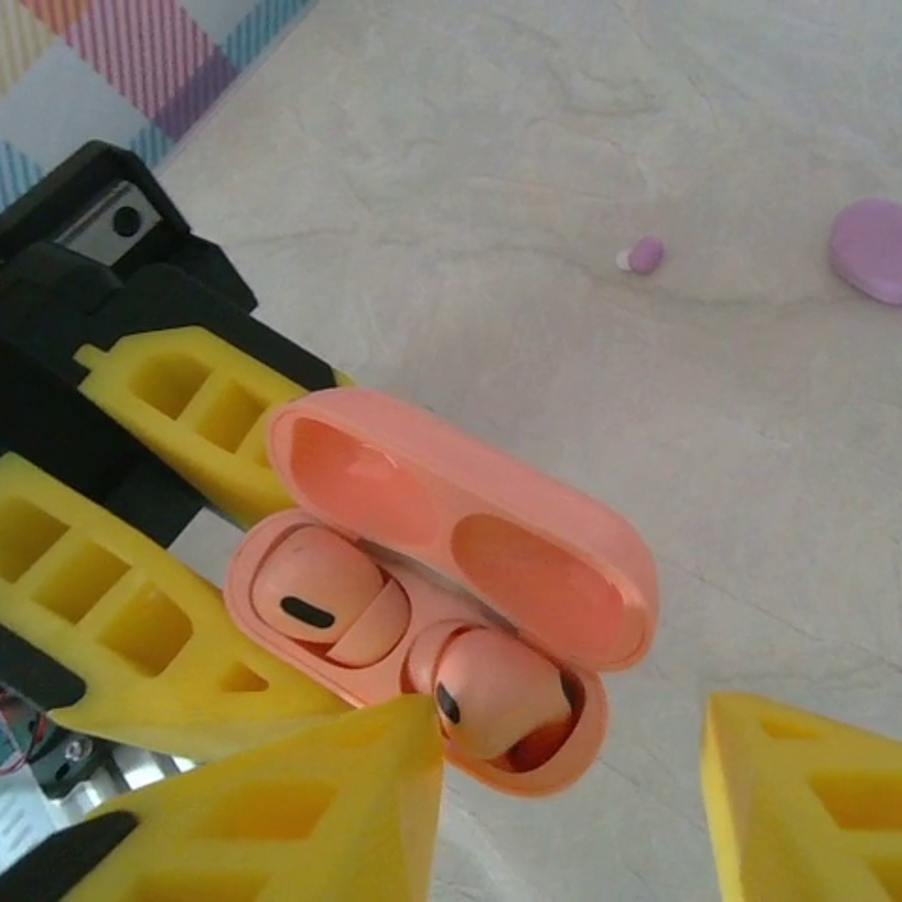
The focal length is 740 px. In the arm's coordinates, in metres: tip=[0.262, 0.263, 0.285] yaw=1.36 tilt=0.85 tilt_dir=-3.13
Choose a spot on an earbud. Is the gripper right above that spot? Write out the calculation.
Earbud: pixel (322, 592)
Going straight down, the gripper lands at: (581, 732)
Offset right in the picture: about -0.031 m
Offset up in the picture: about 0.018 m
Picture right, in the arm's axes = (cos(yaw), sin(yaw)) = (cos(1.36), sin(1.36)) = (0.209, 0.978)
Picture up, in the arm's axes = (-sin(yaw), cos(yaw)) = (-0.978, 0.209)
Move = offset right * picture right + offset up * picture up = -0.031 * (0.209, 0.978) + 0.018 * (-0.978, 0.209) = (-0.024, -0.027) m
New position = tip + move = (0.262, 0.263) + (-0.024, -0.027) = (0.238, 0.236) m
Length of the move = sqrt((-0.024)^2 + (-0.027)^2) = 0.036 m
Lined up (within 0.02 m)? 0.036 >= 0.02, so no
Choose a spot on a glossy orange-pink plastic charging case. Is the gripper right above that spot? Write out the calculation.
Glossy orange-pink plastic charging case: pixel (487, 544)
Going straight down, the gripper lands at: (581, 732)
Offset right in the picture: about -0.009 m
Offset up in the picture: about 0.024 m
Picture right, in the arm's axes = (cos(yaw), sin(yaw)) = (cos(1.36), sin(1.36)) = (0.209, 0.978)
Picture up, in the arm's axes = (-sin(yaw), cos(yaw)) = (-0.978, 0.209)
Move = offset right * picture right + offset up * picture up = -0.009 * (0.209, 0.978) + 0.024 * (-0.978, 0.209) = (-0.025, -0.004) m
New position = tip + move = (0.262, 0.263) + (-0.025, -0.004) = (0.237, 0.259) m
Length of the move = sqrt((-0.025)^2 + (-0.004)^2) = 0.025 m
Lined up (within 0.02 m)? 0.025 >= 0.02, so no
